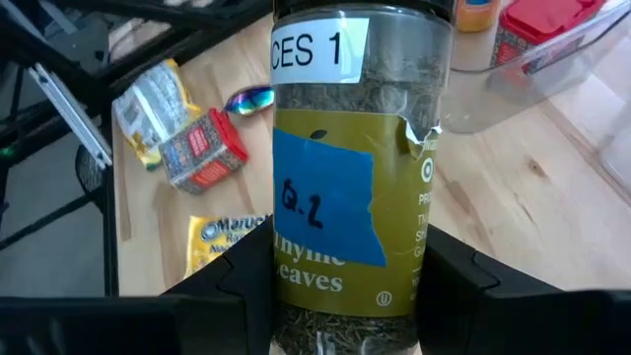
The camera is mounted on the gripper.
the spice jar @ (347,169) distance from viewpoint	6.7 cm
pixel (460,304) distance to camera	6.8 cm
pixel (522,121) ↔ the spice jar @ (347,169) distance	29.7 cm
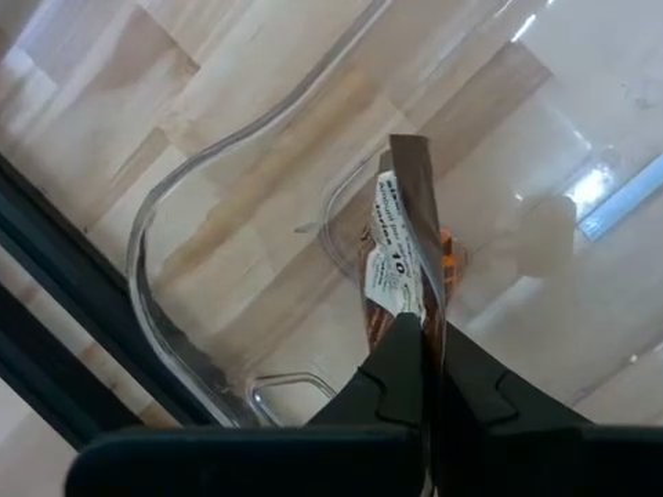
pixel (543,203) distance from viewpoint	17.8 cm
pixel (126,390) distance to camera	24.5 cm
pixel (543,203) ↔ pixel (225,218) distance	14.1 cm
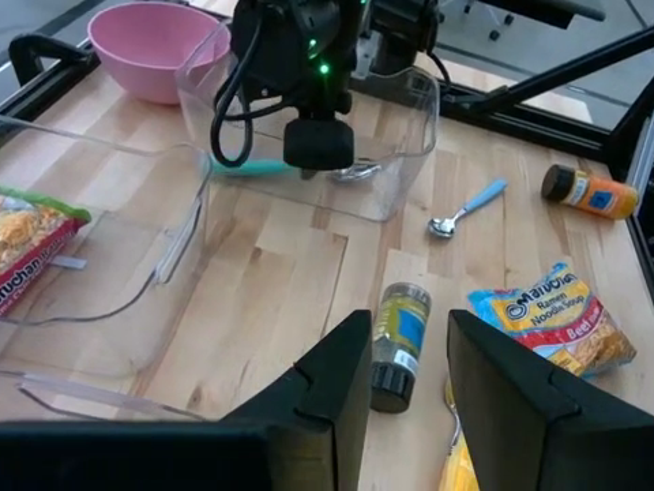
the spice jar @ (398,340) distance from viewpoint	34.7 cm
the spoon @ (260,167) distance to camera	49.5 cm
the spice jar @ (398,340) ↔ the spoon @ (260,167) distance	25.3 cm
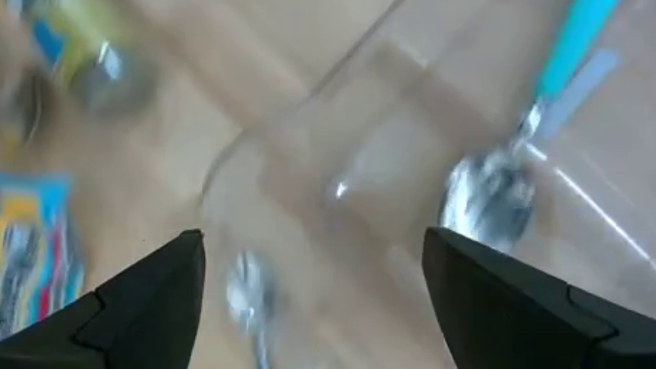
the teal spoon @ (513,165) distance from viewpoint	22.1 cm
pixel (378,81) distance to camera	23.3 cm
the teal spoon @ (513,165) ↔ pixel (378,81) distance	7.3 cm
